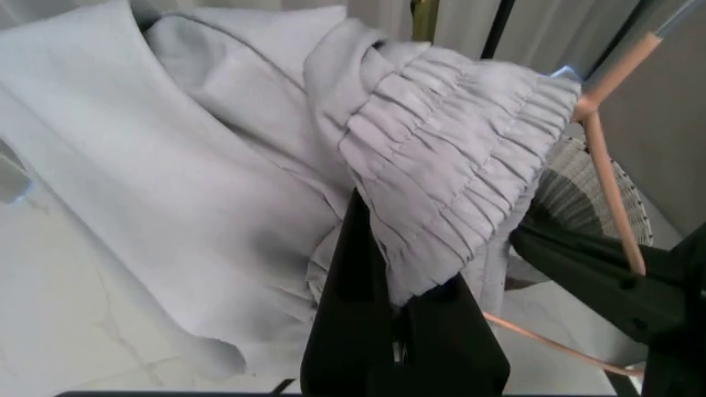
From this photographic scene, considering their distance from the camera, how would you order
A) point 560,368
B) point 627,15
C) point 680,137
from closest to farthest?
point 560,368, point 680,137, point 627,15

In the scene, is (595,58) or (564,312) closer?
(564,312)

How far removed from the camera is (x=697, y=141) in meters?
1.21

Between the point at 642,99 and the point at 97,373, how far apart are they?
2116mm

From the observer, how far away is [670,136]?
128.7cm

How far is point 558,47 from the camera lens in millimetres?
1575

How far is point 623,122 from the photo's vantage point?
4.711 feet

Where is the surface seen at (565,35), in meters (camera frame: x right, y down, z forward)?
(0.922, -0.710, 1.523)

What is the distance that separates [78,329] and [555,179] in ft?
5.19

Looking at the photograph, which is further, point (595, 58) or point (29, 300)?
point (595, 58)

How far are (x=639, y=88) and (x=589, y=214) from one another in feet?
2.31

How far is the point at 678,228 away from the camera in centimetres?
131.4

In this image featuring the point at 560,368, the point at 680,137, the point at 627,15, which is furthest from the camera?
the point at 627,15

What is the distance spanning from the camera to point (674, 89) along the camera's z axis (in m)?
1.25

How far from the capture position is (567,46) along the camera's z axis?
5.213 feet

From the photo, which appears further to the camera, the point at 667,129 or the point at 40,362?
the point at 667,129

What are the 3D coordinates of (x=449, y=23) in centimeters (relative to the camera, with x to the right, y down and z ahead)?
(36.4, -65.3, 131.3)

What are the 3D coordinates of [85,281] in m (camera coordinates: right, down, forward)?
(-0.919, 0.281, 1.230)

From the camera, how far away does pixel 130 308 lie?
118.7cm

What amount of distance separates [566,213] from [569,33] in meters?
0.90

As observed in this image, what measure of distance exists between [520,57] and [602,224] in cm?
88.7

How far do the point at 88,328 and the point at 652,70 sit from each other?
215.4cm

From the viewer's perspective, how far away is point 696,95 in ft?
3.90
